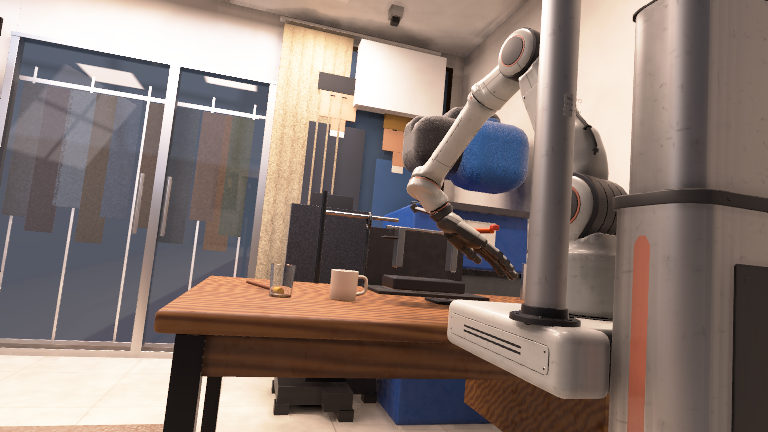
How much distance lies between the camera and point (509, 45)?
88.6 cm

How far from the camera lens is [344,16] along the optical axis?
361.5 cm

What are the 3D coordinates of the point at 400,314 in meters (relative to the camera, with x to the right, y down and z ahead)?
(0.045, 0.271, 1.193)

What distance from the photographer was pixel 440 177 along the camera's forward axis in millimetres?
1119

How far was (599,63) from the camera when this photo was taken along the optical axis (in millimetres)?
2388

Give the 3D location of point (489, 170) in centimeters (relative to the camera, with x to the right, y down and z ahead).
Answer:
(63.9, -27.5, 262.8)

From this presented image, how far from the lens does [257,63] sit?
3601 millimetres

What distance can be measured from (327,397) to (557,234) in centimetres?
206.4

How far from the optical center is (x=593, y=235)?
0.69 meters

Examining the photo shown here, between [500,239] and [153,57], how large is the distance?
2.95 m

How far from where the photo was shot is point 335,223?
9.782 feet

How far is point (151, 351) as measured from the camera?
10.503ft

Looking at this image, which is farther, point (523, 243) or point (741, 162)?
point (523, 243)

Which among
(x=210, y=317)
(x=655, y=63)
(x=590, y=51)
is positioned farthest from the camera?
(x=590, y=51)

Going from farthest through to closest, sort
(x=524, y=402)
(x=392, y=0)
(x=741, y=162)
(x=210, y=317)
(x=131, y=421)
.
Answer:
(x=392, y=0), (x=131, y=421), (x=524, y=402), (x=210, y=317), (x=741, y=162)

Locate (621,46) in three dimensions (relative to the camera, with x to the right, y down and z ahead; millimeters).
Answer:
(1229, -877, 2247)

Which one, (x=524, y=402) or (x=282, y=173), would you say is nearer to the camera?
(x=524, y=402)

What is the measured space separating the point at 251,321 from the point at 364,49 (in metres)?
3.11

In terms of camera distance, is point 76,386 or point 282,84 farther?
point 282,84

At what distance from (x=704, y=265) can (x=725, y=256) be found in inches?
1.03

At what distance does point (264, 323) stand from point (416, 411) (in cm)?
168.5

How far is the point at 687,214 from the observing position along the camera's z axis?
0.46 metres

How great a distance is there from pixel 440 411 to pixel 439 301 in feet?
3.83
